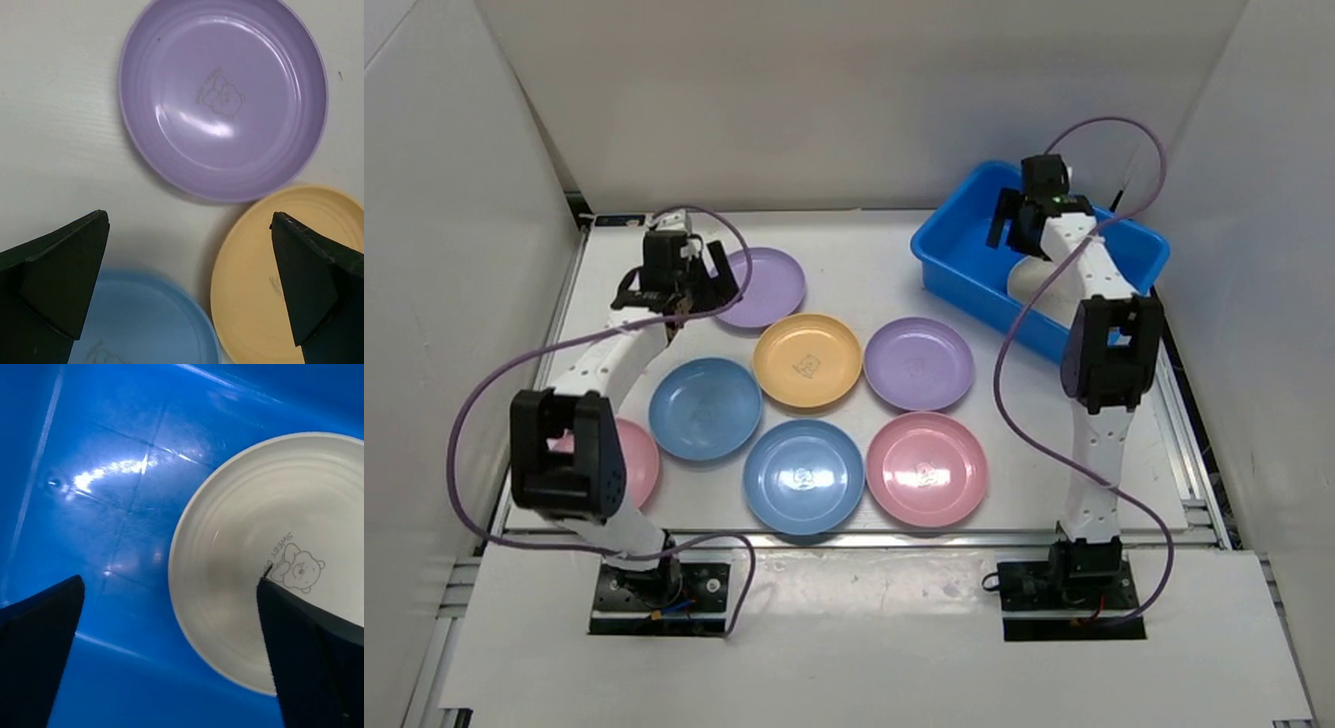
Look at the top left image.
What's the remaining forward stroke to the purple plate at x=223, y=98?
roughly 16.6 cm

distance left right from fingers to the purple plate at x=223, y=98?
right 2.8 cm

